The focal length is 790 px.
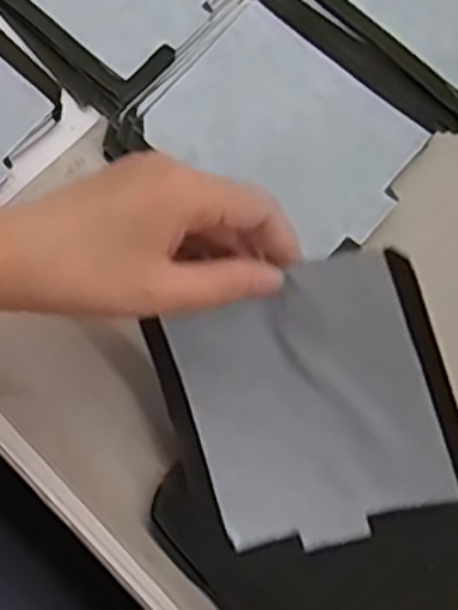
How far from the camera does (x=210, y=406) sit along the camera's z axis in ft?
1.238

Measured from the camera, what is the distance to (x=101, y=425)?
401 mm

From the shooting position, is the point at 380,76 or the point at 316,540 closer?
the point at 316,540

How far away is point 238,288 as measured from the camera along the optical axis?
0.338 meters

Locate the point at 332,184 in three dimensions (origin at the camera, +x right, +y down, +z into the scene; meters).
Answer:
(0.055, -0.066, 0.429)

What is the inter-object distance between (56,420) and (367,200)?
199 millimetres

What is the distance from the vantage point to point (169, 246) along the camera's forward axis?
31.9 cm

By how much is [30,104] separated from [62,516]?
0.712ft

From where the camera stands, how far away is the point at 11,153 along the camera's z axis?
1.359 feet

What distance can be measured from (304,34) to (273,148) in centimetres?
7.1

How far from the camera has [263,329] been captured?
36.4cm

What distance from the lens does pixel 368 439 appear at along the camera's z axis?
1.225 ft

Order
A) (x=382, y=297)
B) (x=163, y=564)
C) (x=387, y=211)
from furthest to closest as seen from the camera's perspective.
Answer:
(x=387, y=211)
(x=163, y=564)
(x=382, y=297)

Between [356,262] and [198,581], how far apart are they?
0.169 meters

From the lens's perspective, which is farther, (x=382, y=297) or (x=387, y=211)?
(x=387, y=211)

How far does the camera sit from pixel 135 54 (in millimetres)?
431

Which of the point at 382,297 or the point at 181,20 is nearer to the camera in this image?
the point at 382,297

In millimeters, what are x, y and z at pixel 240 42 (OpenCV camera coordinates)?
(7, -149, 437)

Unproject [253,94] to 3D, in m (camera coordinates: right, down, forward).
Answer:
(0.014, -0.117, 0.434)

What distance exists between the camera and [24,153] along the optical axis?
0.416 meters

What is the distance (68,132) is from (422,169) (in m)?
0.194

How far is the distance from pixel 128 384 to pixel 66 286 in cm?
10.6

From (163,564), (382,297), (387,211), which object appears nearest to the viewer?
(382,297)
